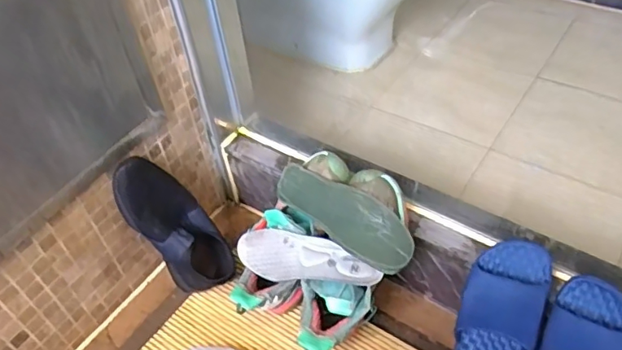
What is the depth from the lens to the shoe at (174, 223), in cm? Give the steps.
Edges: (122, 161), (220, 284)
Real size across the view: about 25.5 cm
Size in the image = sqrt((220 - 122)^2 + (284 - 161)^2) = 157 px
Focal length: about 540 px
Distance = focal length * real size / size in the image = 540 * 25.5 / 157 = 87.7 cm
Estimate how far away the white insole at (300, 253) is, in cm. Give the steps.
Edges: (238, 256), (383, 274)
Real size across the view: about 21.8 cm
Size in the image = sqrt((383 - 238)^2 + (274 - 256)^2) = 146 px
Distance = focal length * real size / size in the image = 540 * 21.8 / 146 = 80.6 cm
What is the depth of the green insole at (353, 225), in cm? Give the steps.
Edges: (283, 169), (410, 260)
Real size across the view: about 23.4 cm
Size in the image = sqrt((410 - 283)^2 + (260 - 169)^2) = 156 px
Distance = focal length * real size / size in the image = 540 * 23.4 / 156 = 81.0 cm
